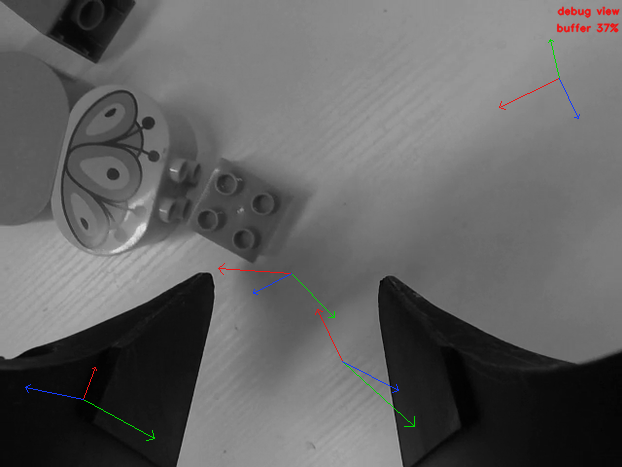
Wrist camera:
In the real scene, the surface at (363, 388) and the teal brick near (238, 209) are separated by 10.1 cm, point to point.
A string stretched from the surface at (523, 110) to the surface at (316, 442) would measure 17.6 cm.
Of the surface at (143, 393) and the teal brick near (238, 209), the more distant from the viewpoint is the teal brick near (238, 209).
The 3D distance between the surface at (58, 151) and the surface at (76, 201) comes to 1.9 cm.
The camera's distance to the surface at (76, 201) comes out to 13.5 cm.
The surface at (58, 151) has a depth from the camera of 13.3 cm.
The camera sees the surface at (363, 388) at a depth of 17.7 cm.
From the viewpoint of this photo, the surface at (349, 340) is 17.4 cm away.
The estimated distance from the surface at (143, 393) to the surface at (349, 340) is 10.4 cm.
